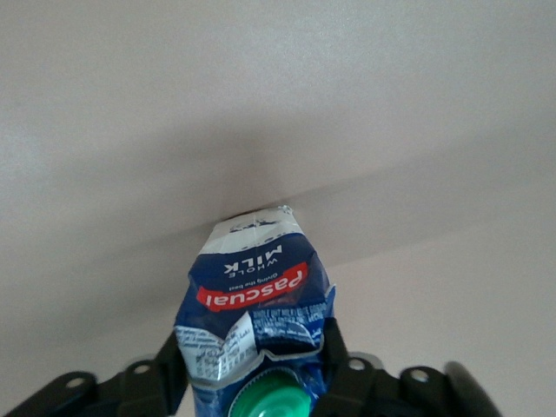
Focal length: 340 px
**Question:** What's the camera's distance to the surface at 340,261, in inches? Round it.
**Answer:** 13 inches.

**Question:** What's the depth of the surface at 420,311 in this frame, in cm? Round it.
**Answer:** 35 centimetres.

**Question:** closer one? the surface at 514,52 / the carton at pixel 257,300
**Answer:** The carton at pixel 257,300.

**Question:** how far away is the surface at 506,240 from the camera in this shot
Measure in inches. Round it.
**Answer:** 13 inches.

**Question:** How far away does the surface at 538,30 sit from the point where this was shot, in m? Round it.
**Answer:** 0.27 metres.

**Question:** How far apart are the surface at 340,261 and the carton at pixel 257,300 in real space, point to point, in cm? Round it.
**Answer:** 19 centimetres.

